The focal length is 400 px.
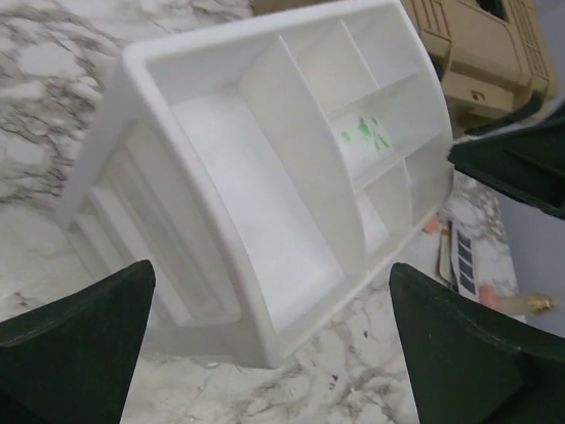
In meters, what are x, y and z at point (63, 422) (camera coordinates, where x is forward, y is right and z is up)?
(0.089, -0.049, -0.047)

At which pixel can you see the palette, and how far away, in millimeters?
(460, 261), 713 millimeters

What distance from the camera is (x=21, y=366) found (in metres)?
0.076

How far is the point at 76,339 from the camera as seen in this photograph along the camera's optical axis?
9.5cm

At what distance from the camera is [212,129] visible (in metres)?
0.250

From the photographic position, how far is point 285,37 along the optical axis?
0.773ft

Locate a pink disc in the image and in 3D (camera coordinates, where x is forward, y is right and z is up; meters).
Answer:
[486, 295], at (0.707, 0.366, -0.150)

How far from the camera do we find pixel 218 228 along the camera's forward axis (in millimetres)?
170

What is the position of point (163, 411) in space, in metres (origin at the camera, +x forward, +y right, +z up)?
(0.380, -0.114, -0.191)

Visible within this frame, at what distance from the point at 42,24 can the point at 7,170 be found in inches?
6.48

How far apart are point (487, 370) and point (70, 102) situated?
44.3 cm

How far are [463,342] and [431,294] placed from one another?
0.022 meters

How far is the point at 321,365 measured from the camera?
0.494 metres

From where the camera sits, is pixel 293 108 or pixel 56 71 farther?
pixel 56 71

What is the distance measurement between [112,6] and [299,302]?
41.7cm

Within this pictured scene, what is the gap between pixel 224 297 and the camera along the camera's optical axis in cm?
19.6

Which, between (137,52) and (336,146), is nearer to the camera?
(137,52)

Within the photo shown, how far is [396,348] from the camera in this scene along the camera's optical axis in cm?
57.3

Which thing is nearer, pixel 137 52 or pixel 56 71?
pixel 137 52
